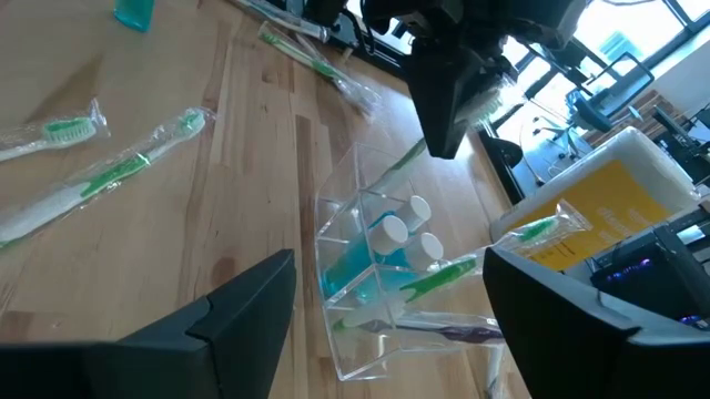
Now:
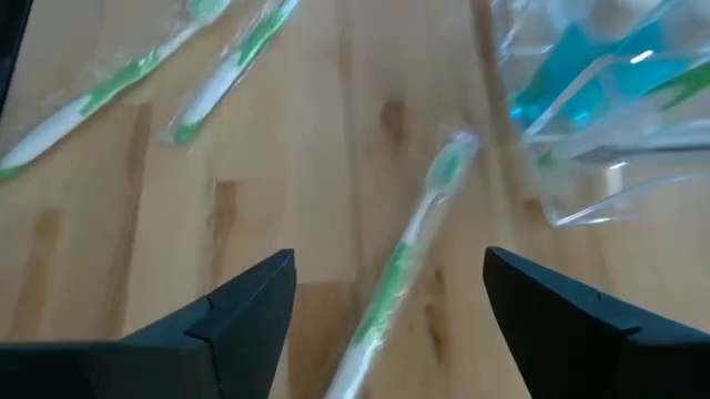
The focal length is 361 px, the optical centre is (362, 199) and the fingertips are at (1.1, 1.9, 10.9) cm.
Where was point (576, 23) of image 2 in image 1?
[365, 235]
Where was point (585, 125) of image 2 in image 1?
[365, 303]
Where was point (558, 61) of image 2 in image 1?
[352, 257]
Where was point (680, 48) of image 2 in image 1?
[415, 267]
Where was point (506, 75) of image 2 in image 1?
[318, 255]
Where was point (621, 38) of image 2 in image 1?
[386, 254]
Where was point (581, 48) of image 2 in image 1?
[366, 252]
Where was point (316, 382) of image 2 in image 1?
out of view
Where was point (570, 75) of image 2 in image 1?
[359, 269]
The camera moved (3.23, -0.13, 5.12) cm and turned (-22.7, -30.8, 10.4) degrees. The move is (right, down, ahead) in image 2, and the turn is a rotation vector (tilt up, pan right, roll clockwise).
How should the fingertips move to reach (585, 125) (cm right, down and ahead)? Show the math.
In image 1: (365, 303)
Lens distortion: small, but the parallax is too slight for a reliable depth
Depth by eye ≈ 22.4 cm
Right of the camera ≈ 14.0 cm
Down from the camera ≈ -4.6 cm
Offset = (right, down, depth) - fingertips = (14.0, -4.6, 22.4) - (1.1, 1.9, 10.9) = (12.9, -6.5, 11.5) cm
Would closing now pinch that exact spot? no
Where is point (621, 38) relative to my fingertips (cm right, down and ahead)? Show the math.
In image 1: (386, 254)
Lens distortion: small, but the parallax is too slight for a reliable depth
Depth by eye ≈ 15.5 cm
Right of the camera ≈ 11.3 cm
Down from the camera ≈ -7.0 cm
Offset = (right, down, depth) - fingertips = (11.3, -7.0, 15.5) - (1.1, 1.9, 10.9) = (10.2, -8.9, 4.6) cm
Would closing now pinch that exact spot? no
